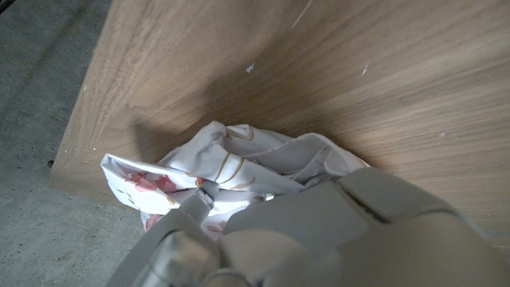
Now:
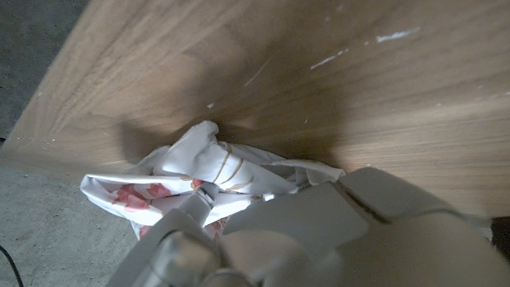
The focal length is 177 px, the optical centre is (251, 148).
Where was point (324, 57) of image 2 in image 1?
out of view
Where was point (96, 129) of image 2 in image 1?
[131, 129]
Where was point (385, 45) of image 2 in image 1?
out of view
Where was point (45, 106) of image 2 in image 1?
[89, 106]
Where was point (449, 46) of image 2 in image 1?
out of view
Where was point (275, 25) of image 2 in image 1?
out of view
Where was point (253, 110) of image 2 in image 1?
[290, 73]
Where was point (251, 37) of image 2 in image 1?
out of view
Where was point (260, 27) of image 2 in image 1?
out of view
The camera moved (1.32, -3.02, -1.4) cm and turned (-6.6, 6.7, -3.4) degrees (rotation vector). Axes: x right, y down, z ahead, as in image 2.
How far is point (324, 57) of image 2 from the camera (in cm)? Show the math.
Match in image 1: out of view, so can't triangulate
Depth by eye ≈ 8.1 cm
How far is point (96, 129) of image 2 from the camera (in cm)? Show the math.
Match in image 1: (131, 129)
Lens distortion: small
Without the rotation = (131, 129) rotated by (6.6, -6.7, 3.4) degrees = (97, 96)
Parallax in y = 96 - 129 = -33 px
Pixels from centre = 96 - 148 = -52 px
Depth = (focal length * move down - pixels from centre * move ahead) / parallax = (177 * (-3.02) - (-52) * (-1.4)) / (-33) = (-534.54 - 72.8) / (-33) = -607.34 / (-33) = 18.4 cm
